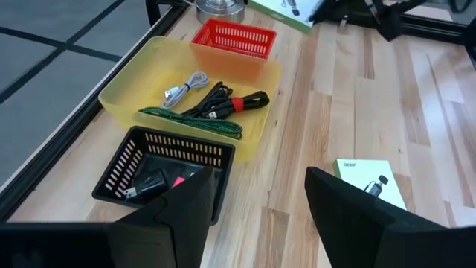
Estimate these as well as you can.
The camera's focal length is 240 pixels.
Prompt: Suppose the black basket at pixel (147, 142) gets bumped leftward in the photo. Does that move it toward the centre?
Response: no

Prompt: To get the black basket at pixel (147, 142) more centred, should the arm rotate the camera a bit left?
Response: yes

